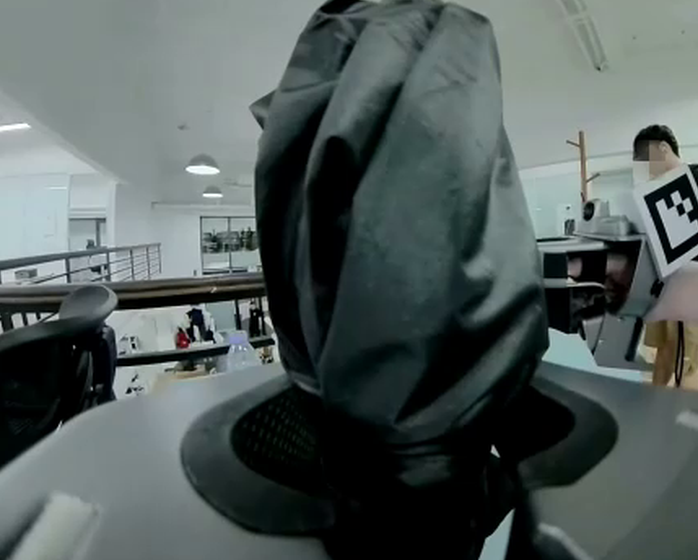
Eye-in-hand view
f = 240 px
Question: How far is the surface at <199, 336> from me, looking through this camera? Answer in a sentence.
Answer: The camera is separated from the surface at <199, 336> by 763.9 cm.

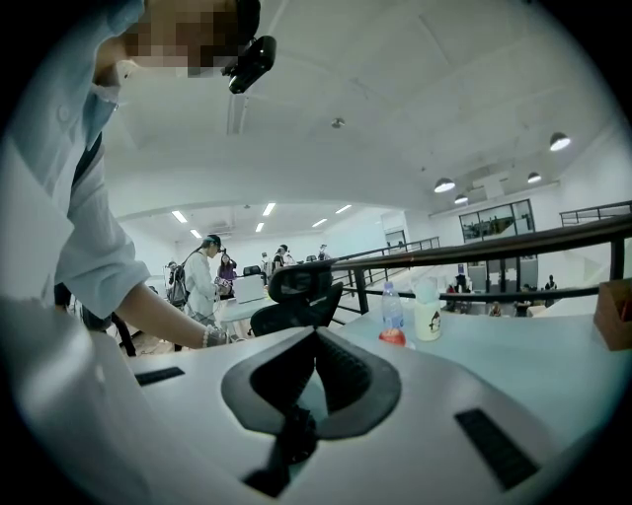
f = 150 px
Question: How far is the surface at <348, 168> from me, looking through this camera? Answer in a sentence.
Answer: The camera is separated from the surface at <348, 168> by 303.0 cm.

